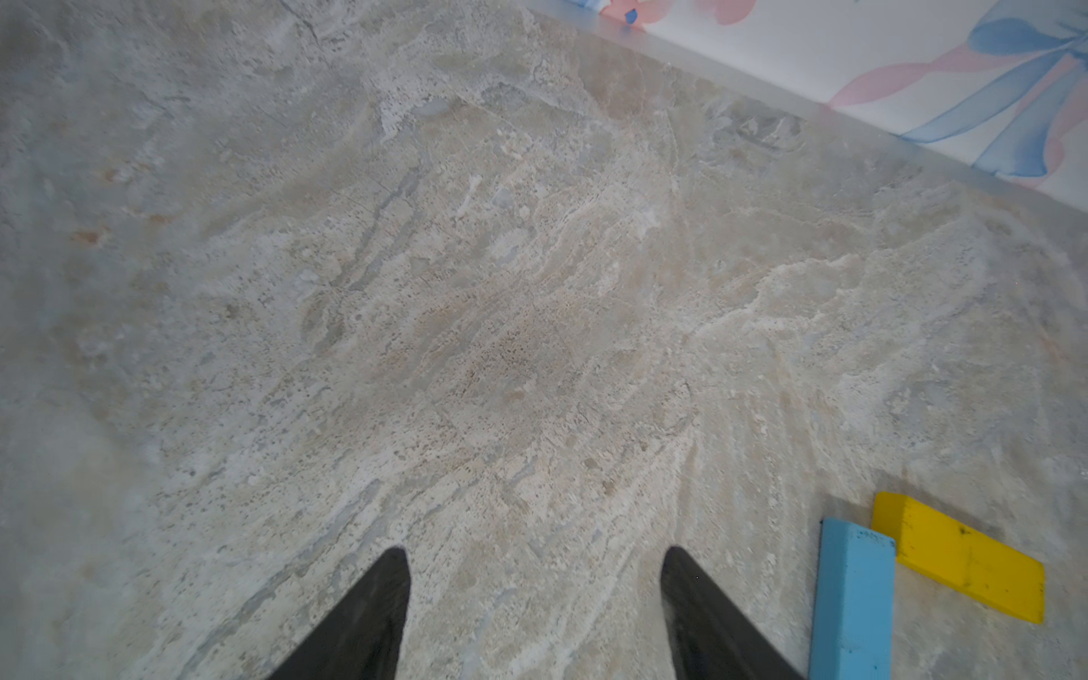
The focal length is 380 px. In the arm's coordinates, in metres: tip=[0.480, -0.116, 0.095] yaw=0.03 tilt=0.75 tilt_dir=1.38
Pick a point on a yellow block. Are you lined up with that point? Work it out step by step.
Yellow block: at (942, 548)
Spot straight below the gripper: (502, 514)
Gap right in the image ≈ 0.223 m
Gap up in the image ≈ -0.022 m
Image right, in the arm's axes = (cos(yaw), sin(yaw)) = (cos(0.03), sin(0.03)) = (1.000, 0.030)
Image up, in the arm's axes = (-sin(yaw), cos(yaw)) = (-0.030, 1.000)
Move = gap right × image right + gap up × image up = 0.223 × (1.000, 0.030) + (-0.022) × (-0.030, 1.000) = (0.224, -0.015) m
Target = tip + move = (0.480, -0.116) + (0.224, -0.015) = (0.704, -0.131) m
Length of the move = √(0.224² + (-0.015)²) = 0.225 m
Lined up (within 0.02 m)? 0.225 ≥ 0.02, so no
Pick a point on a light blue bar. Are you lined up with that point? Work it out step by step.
Light blue bar: at (855, 579)
Spot straight below the gripper: (502, 514)
Gap right in the image ≈ 0.168 m
Gap up in the image ≈ -0.031 m
Image right, in the arm's axes = (cos(yaw), sin(yaw)) = (cos(0.03), sin(0.03)) = (1.000, 0.030)
Image up, in the arm's axes = (-sin(yaw), cos(yaw)) = (-0.030, 1.000)
Move = gap right × image right + gap up × image up = 0.168 × (1.000, 0.030) + (-0.031) × (-0.030, 1.000) = (0.169, -0.026) m
Target = tip + move = (0.480, -0.116) + (0.169, -0.026) = (0.649, -0.142) m
Length of the move = √(0.169² + (-0.026)²) = 0.171 m
Lined up (within 0.02 m)? 0.171 ≥ 0.02, so no
